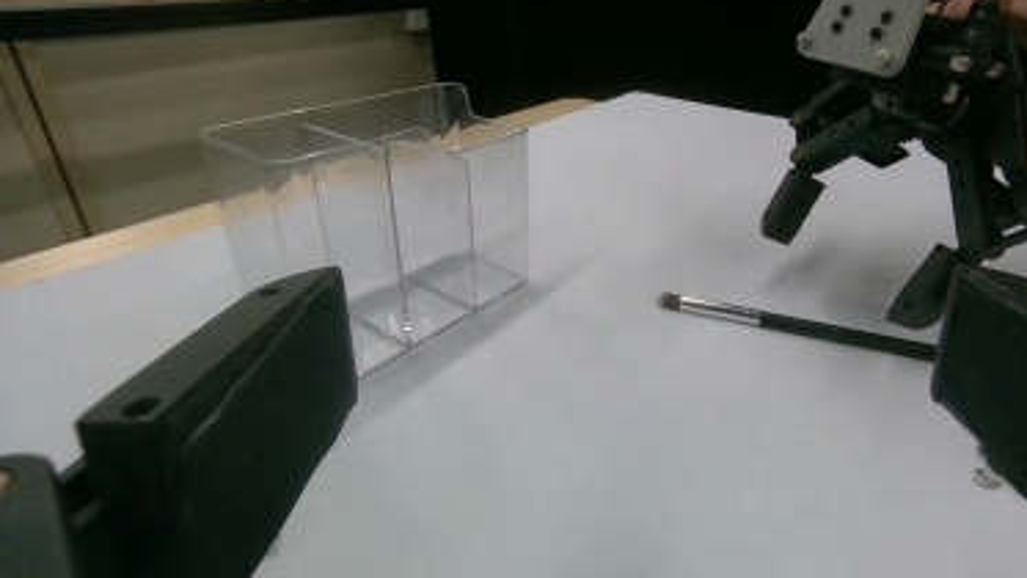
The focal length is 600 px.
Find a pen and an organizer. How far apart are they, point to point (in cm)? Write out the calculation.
Pen: pixel (684, 304), depth ≈ 31.3 cm
Organizer: pixel (370, 185), depth ≈ 22.7 cm
Gap across the image ≈ 14.4 cm
Depth gap = 31.3 - 22.7 = 8.6 cm
Straight-line distance = √(gap across the image² + depth gap²) = √(14.4² + 8.6²) = 16.8 cm
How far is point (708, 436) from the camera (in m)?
0.232
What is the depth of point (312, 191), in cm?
21.0
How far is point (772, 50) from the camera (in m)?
1.233
